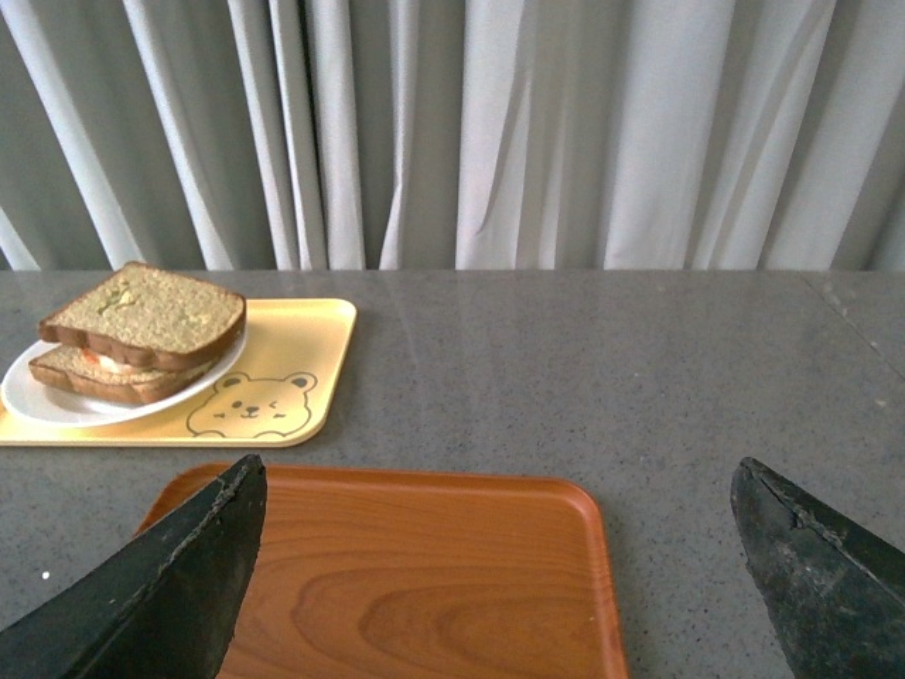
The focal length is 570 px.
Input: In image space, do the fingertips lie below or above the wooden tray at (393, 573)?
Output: Above.
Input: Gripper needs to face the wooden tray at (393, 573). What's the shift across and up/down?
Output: 45 millimetres left and 228 millimetres down.
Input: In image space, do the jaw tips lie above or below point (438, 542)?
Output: Above.
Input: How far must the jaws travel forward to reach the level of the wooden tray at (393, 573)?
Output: 156 millimetres.
